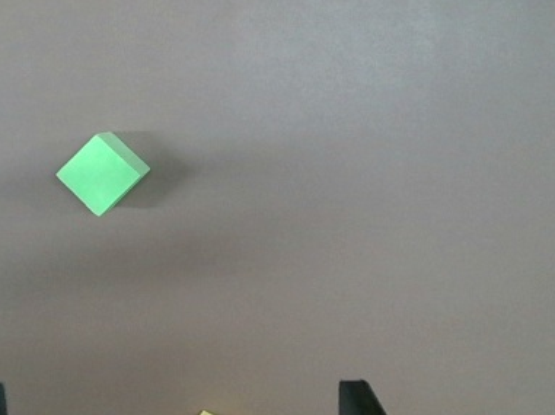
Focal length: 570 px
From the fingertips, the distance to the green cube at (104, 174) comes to 39.6 cm.
